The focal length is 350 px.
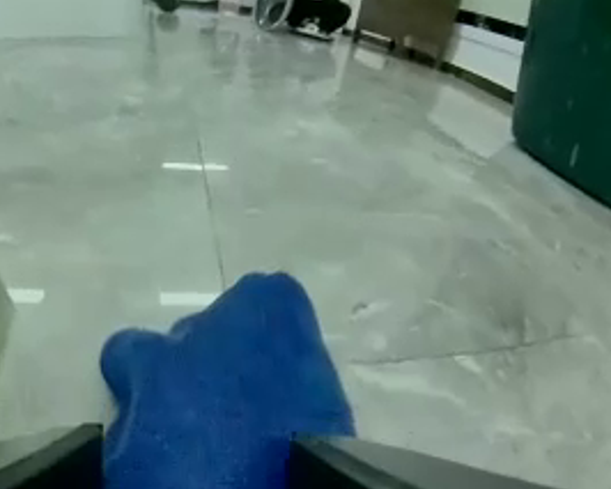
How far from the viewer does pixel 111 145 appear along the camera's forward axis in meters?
0.347

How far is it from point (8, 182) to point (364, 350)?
13.49 inches

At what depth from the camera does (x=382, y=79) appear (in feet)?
4.086

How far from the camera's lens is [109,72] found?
24.08 inches

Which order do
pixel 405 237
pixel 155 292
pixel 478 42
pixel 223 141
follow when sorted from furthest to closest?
pixel 478 42 > pixel 223 141 > pixel 405 237 > pixel 155 292

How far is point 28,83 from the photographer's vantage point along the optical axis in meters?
0.488

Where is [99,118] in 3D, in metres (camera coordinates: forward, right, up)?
(0.407, -0.275, 0.182)

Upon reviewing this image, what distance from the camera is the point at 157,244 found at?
0.789 ft

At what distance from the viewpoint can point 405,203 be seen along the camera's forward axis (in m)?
0.410

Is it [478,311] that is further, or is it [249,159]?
[249,159]

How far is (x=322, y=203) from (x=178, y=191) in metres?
0.143

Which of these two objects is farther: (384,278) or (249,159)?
(249,159)

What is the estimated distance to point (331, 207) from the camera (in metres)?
0.352

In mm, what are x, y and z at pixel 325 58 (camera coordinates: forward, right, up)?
(1353, 107, 749)

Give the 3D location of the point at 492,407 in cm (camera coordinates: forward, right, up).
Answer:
(21.2, 12.6, -10.1)

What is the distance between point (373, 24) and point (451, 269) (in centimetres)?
324.8

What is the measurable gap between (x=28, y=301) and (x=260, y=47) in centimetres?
140.6

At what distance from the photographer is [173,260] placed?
0.232m

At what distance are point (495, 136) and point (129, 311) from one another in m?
1.056

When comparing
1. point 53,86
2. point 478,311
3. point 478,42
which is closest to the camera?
point 478,311

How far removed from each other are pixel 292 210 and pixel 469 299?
173 mm

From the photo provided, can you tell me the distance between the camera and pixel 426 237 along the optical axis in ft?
1.174

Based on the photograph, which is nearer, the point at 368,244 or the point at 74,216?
the point at 74,216
